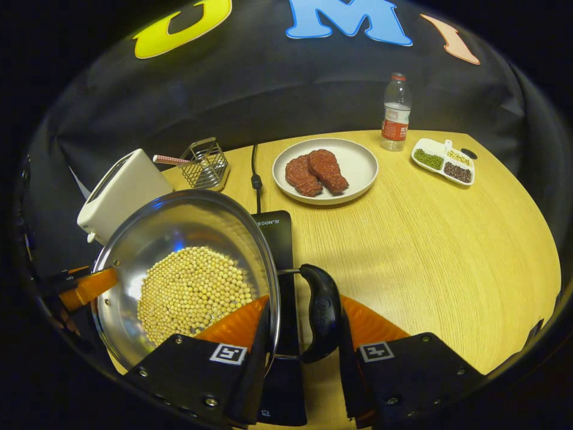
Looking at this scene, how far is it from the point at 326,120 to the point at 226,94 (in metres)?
0.285

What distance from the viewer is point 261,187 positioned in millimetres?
397

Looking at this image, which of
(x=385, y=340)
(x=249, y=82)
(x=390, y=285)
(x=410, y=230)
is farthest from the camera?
(x=249, y=82)

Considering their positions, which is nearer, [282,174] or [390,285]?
[390,285]

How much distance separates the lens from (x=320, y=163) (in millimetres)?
361

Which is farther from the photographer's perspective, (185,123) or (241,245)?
(185,123)

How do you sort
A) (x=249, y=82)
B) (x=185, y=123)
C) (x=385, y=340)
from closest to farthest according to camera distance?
1. (x=385, y=340)
2. (x=249, y=82)
3. (x=185, y=123)

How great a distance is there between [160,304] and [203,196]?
16.3cm

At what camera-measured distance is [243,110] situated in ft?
1.397

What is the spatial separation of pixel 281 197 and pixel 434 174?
1.122 feet

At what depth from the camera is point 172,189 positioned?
44.6cm

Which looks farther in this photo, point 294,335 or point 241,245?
point 241,245

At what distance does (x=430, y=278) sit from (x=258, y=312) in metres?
0.243

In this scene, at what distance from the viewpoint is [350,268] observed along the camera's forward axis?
0.250 metres

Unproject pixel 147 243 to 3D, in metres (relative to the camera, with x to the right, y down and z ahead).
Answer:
(-0.197, 0.044, 0.216)

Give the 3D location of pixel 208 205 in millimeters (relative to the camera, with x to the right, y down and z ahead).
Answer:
(-81, -12, 187)

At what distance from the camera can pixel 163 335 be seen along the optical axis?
0.478ft

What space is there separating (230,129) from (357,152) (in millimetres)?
346

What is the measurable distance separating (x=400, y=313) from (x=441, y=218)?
19.8cm

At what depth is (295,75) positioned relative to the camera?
35.3 centimetres

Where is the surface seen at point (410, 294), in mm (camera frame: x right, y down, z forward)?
(166, 122, 199)

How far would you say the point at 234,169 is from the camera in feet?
1.510

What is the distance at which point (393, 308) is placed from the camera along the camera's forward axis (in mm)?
195
